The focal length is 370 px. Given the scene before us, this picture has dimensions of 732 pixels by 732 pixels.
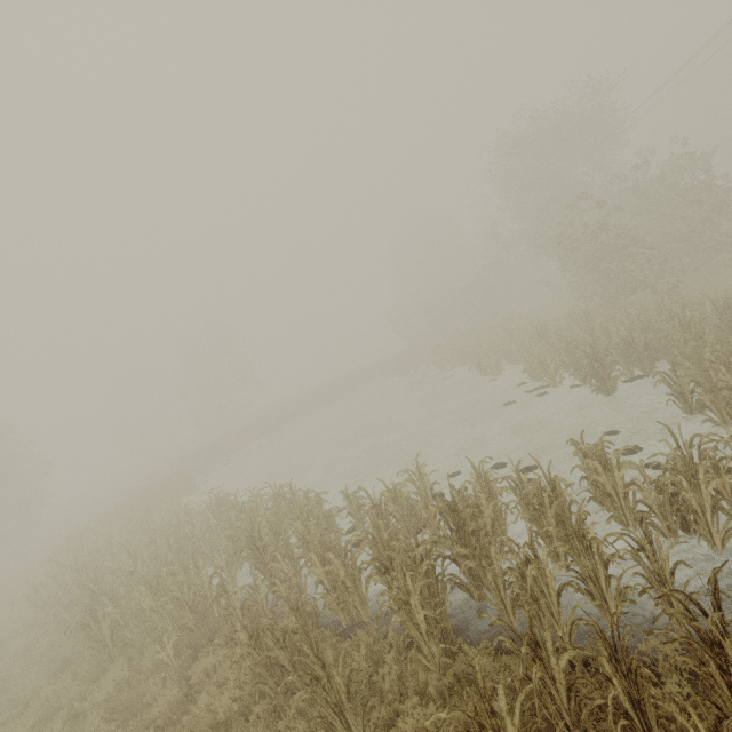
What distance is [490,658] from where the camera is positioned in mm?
4930

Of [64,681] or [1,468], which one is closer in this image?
[64,681]

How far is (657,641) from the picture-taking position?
4.23 metres

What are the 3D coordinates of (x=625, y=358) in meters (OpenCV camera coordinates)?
(8.60, -0.25, 12.16)

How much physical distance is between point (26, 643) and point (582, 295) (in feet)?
91.5

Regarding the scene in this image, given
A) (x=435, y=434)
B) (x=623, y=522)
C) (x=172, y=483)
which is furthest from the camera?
(x=172, y=483)

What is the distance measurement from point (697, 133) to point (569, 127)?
3211 cm

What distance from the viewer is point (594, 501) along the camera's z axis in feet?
23.8

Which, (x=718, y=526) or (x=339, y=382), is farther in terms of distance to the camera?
(x=339, y=382)

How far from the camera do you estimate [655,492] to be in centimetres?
588

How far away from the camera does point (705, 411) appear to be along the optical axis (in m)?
9.18

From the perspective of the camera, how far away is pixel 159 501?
62.6 feet

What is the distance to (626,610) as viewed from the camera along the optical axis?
5250 mm

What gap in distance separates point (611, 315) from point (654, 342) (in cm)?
522

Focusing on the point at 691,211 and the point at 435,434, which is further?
the point at 691,211

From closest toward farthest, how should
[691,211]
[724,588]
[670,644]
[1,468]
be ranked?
[670,644] < [724,588] < [691,211] < [1,468]

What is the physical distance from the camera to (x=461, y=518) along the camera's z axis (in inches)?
271
